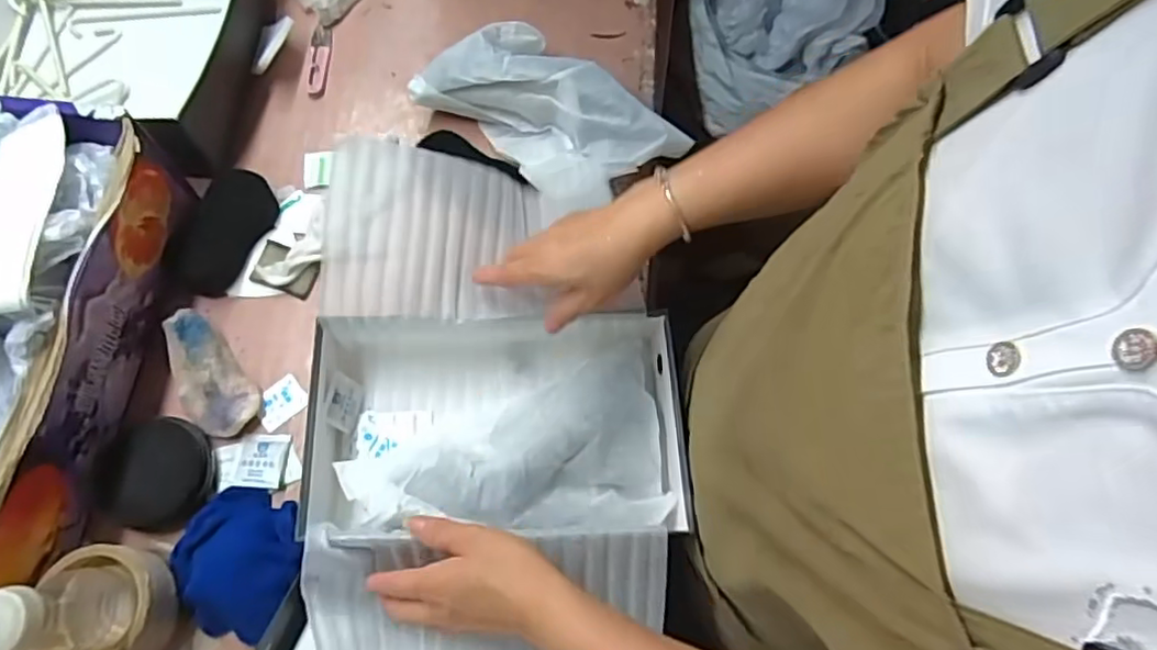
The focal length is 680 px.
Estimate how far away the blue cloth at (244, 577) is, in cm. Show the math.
Edges: (247, 488), (247, 646)
Real span: about 13.2 cm
Span in pixels = 646 - 488 = 158 px
Depth = focal length * real span / span in pixels = 680 * 13.2 / 158 = 56.8 cm
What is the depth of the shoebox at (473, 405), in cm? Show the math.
Edges: (306, 429), (679, 424)
Real span: about 31.3 cm
Span in pixels = sqrt((679 - 306)^2 + (429 - 424)^2) = 373 px
Depth = focal length * real span / span in pixels = 680 * 31.3 / 373 = 57.1 cm
